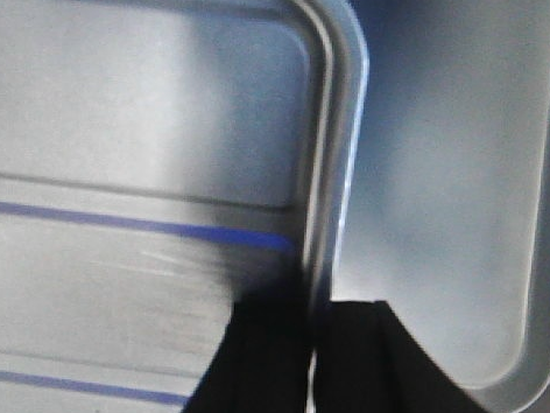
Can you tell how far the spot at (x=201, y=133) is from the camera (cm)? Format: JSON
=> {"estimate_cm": 12.1}
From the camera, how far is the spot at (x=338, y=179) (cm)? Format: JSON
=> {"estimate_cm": 11.0}
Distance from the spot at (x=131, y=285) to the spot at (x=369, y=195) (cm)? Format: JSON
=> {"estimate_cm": 16.1}
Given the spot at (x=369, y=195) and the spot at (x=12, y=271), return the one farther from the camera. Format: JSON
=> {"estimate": "spot at (x=369, y=195)"}
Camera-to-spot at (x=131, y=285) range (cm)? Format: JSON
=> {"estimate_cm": 13.2}
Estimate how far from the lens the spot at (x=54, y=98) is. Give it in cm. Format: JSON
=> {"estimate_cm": 12.4}
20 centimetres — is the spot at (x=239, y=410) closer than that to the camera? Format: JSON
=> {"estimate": true}
